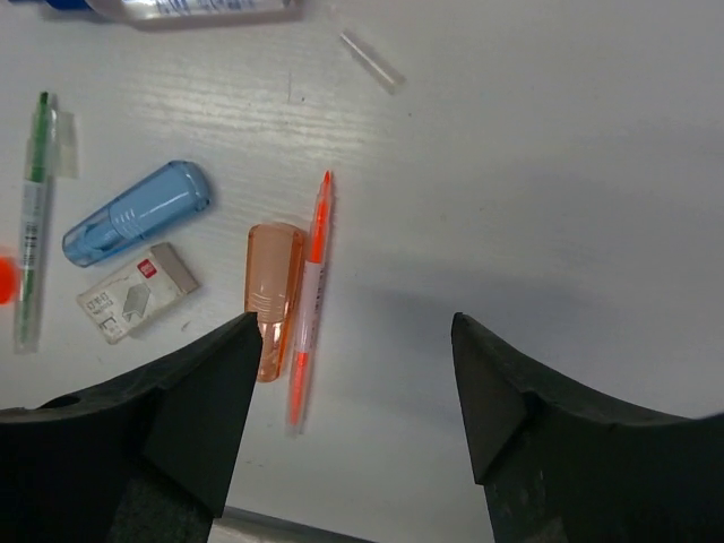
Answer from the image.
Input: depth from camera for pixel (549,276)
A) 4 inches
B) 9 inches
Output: B) 9 inches
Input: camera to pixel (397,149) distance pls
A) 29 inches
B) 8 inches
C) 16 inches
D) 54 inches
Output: B) 8 inches
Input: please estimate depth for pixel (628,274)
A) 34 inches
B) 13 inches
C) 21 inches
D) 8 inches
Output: D) 8 inches
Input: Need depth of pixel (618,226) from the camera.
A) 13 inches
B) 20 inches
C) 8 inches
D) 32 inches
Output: C) 8 inches
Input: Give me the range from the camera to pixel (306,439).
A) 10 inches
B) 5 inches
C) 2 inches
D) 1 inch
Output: A) 10 inches
